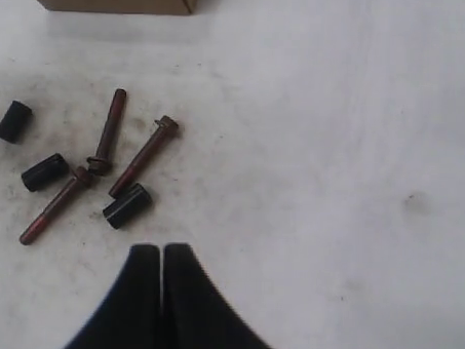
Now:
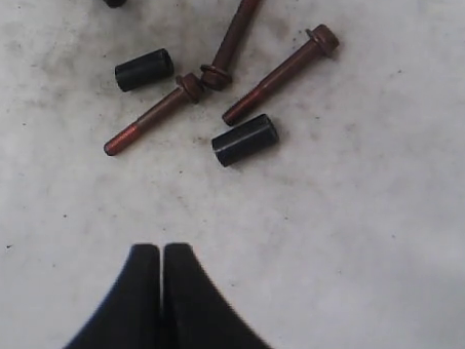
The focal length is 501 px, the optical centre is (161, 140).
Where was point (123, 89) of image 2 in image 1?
[31, 190]
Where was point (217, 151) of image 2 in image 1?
[108, 218]
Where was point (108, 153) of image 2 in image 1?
[23, 243]
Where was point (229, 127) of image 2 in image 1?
[114, 199]
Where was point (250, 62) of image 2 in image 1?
[123, 150]
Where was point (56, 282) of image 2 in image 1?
out of view
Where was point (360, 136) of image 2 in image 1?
[205, 185]
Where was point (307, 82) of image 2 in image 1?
[164, 157]
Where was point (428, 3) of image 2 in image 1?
[229, 91]
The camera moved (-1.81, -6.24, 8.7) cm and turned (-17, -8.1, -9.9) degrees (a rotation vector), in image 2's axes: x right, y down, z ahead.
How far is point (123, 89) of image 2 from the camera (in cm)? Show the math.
Same point in image 1: (31, 190)
Lens distortion: small
Without the rotation = (31, 190) rotated by (17, 8.1, 9.9) degrees = (109, 24)
Parallax in y = 24 - 89 = -65 px
Pixels from centre = 24 - 140 = -116 px
Depth = (focal length * move down - pixels from centre * move ahead) / parallax = (501 * (-6.24) - (-116) * 8.7) / (-65) = (-3126.24 - (-1009.2)) / (-65) = -2117.04 / (-65) = 32.6 cm
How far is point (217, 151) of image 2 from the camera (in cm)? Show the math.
Same point in image 1: (108, 218)
Lens distortion: small
Without the rotation = (108, 218) rotated by (17, 8.1, 9.9) degrees = (180, 65)
Parallax in y = 65 - 151 = -86 px
Pixels from centre = 65 - 140 = -75 px
Depth = (focal length * move down - pixels from centre * move ahead) / parallax = (501 * (-6.24) - (-75) * 8.7) / (-86) = (-3126.24 - (-652.5)) / (-86) = -2473.74 / (-86) = 28.8 cm
